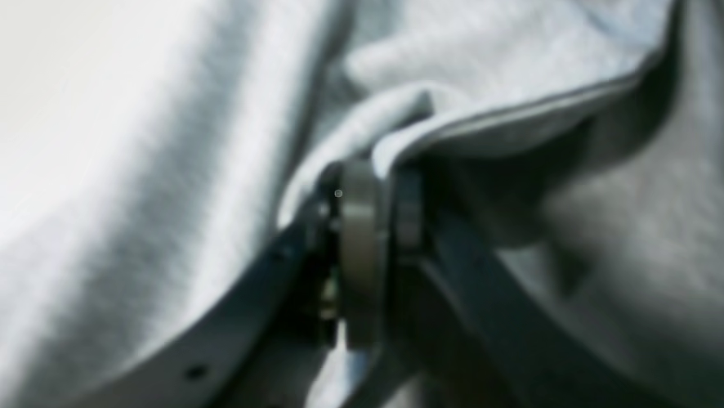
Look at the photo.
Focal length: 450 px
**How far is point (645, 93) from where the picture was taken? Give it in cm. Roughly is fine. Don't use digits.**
Thirteen centimetres.

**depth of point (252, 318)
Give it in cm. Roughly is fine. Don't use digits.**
Seven centimetres.

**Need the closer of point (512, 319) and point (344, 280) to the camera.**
Point (512, 319).

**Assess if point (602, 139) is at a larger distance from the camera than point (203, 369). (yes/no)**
Yes.

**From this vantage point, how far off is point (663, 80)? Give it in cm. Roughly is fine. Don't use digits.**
Thirteen centimetres.

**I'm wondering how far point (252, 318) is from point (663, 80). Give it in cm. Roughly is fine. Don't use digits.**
Thirteen centimetres.

